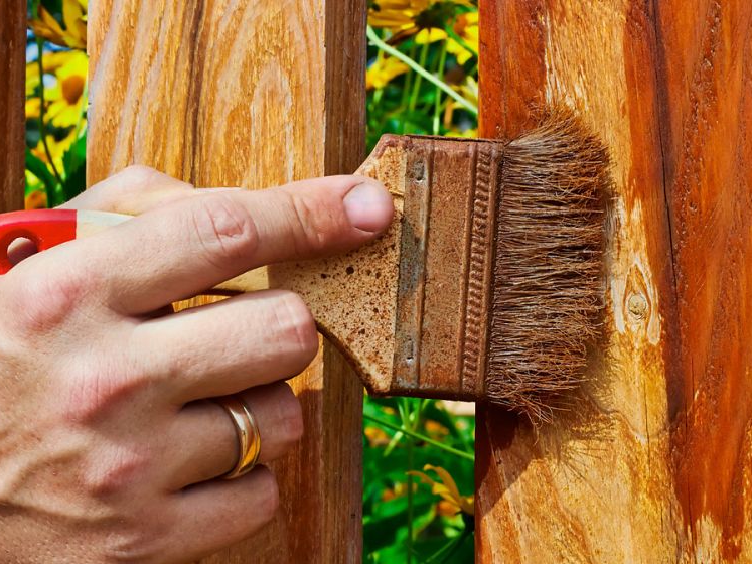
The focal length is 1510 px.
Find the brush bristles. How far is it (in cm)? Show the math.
Position in the image: (547, 264)
Opposite edges: (532, 418), (565, 113)
Size in the image = √((565 - 532)² + (418 - 113)²) = 307 px
Actual size ≈ 8.4 cm
Depth = focal length · actual size / size in the image = 1510 · 8.4 / 307 = 41.3 cm
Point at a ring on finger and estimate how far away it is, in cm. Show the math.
Position in the image: (243, 435)
Opposite edges: (236, 395), (248, 472)
Size in the image = √((248 - 236)² + (472 - 395)²) = 78 px
Actual size ≈ 2.1 cm
Depth = focal length · actual size / size in the image = 1510 · 2.1 / 78 = 40.7 cm
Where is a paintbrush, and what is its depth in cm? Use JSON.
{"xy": [430, 272], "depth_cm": 41.1}
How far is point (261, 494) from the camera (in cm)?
42.2
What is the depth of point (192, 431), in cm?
40.6
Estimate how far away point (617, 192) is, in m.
0.413
